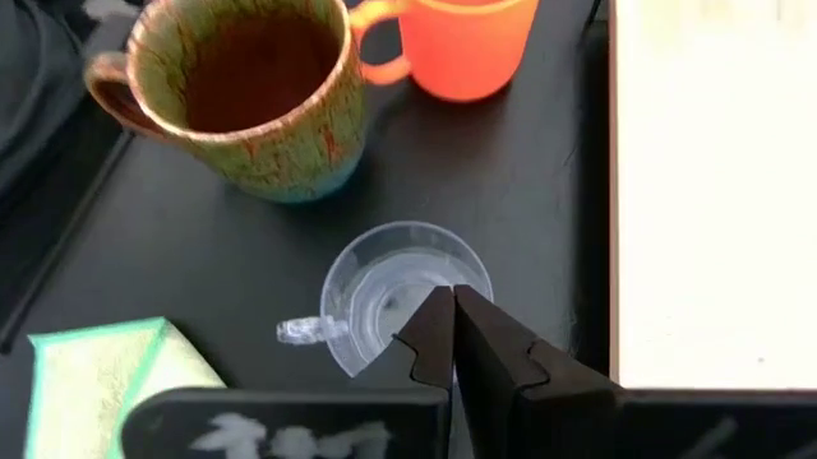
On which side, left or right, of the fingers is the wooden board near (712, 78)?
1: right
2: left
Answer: 1: right
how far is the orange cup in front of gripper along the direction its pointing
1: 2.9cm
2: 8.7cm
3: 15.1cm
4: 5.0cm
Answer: 3: 15.1cm
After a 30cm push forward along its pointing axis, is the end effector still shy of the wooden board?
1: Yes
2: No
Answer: 2: No
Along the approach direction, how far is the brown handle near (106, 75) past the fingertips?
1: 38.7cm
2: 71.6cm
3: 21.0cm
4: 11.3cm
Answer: 4: 11.3cm
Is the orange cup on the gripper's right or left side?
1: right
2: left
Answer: 1: right
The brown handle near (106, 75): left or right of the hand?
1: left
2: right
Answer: 1: left
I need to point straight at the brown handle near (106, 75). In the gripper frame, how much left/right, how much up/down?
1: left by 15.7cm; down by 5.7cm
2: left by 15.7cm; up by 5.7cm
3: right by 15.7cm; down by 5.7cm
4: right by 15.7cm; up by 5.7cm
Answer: 2: left by 15.7cm; up by 5.7cm
